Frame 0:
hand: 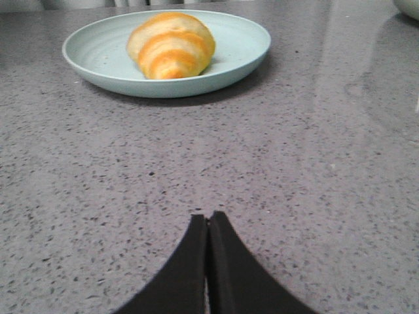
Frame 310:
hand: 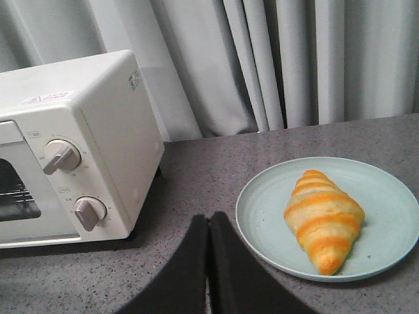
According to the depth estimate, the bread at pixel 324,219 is 325 millimeters from the camera.
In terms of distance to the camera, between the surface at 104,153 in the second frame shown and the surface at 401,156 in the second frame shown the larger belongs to the surface at 401,156 in the second frame shown.
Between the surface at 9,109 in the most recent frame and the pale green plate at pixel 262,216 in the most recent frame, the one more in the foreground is the surface at 9,109 in the most recent frame.
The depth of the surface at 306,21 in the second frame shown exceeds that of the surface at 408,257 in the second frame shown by 201 millimeters.
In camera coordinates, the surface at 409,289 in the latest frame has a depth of 294 millimeters.
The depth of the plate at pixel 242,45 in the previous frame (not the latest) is 350 millimeters.
